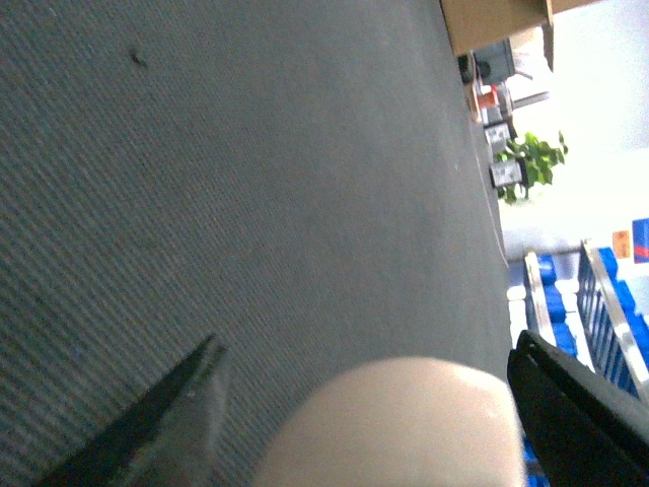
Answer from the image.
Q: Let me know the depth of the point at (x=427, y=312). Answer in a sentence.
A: From the viewpoint of this photo, the point at (x=427, y=312) is 376 millimetres away.
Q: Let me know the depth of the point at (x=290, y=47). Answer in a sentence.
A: From the viewpoint of this photo, the point at (x=290, y=47) is 227 millimetres away.
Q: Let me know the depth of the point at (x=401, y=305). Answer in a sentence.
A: From the viewpoint of this photo, the point at (x=401, y=305) is 313 millimetres away.
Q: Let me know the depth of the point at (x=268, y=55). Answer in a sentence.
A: From the viewpoint of this photo, the point at (x=268, y=55) is 203 millimetres away.
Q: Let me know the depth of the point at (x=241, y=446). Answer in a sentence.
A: From the viewpoint of this photo, the point at (x=241, y=446) is 141 millimetres away.
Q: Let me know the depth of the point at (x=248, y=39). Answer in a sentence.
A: From the viewpoint of this photo, the point at (x=248, y=39) is 190 millimetres away.
